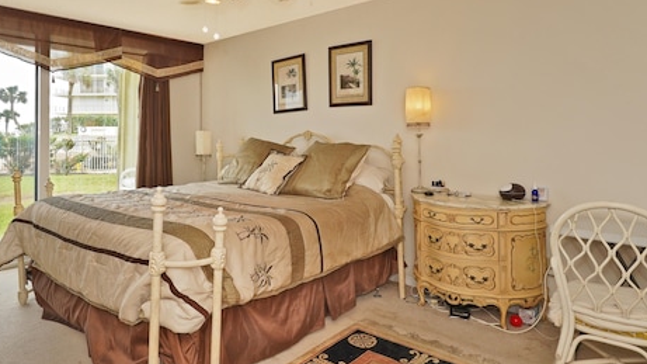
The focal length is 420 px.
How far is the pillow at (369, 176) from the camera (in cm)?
364.8
